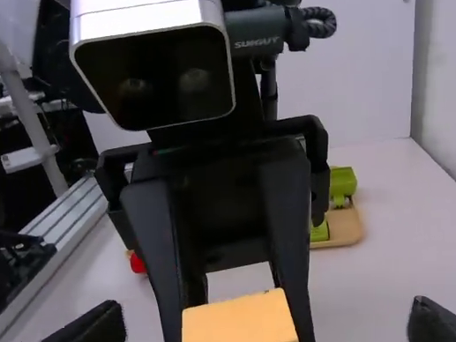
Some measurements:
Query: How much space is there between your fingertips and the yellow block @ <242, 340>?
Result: 0.9 cm
